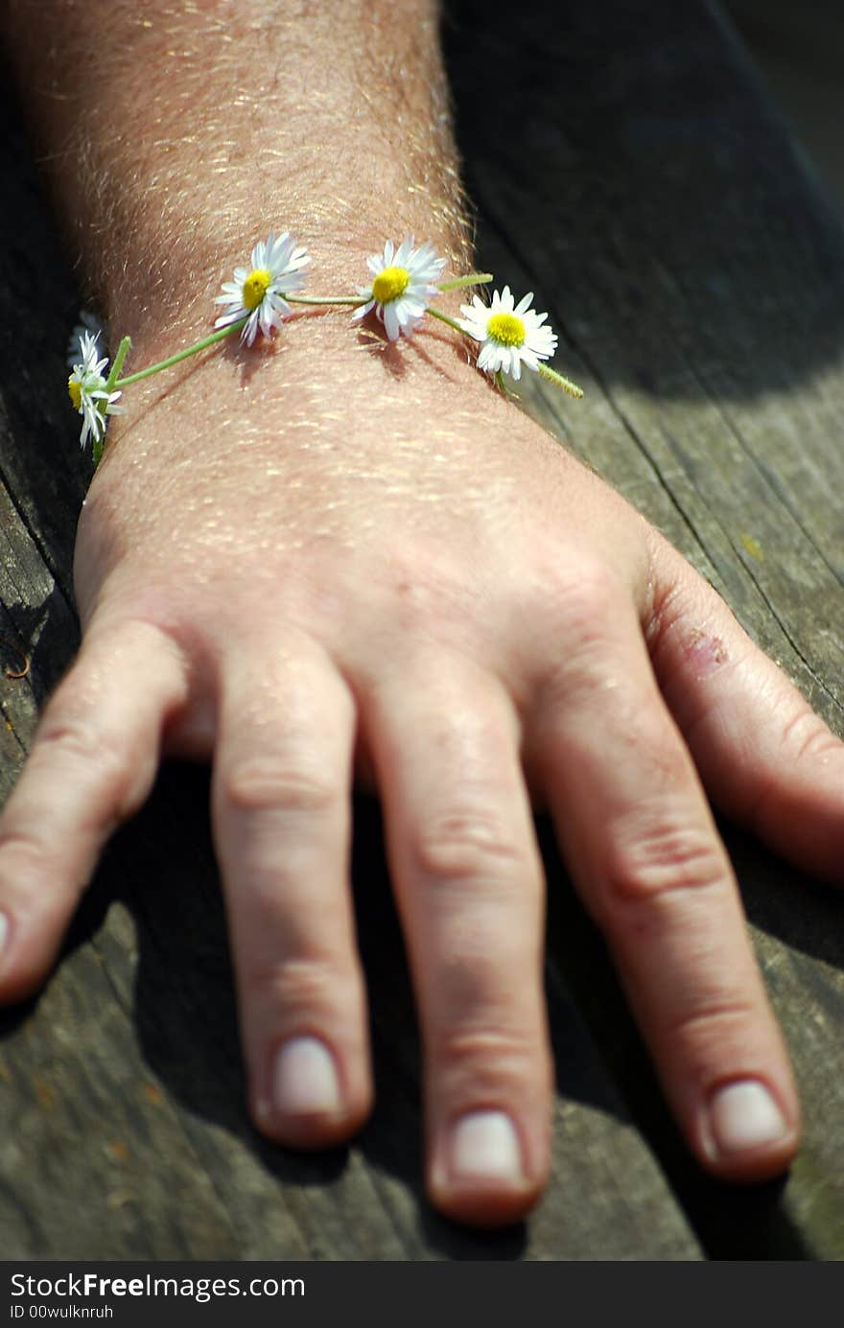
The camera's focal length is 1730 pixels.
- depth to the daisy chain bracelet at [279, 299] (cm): 30
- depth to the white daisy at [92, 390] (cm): 31
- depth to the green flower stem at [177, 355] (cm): 31
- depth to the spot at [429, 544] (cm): 28
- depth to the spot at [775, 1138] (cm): 25
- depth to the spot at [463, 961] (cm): 25
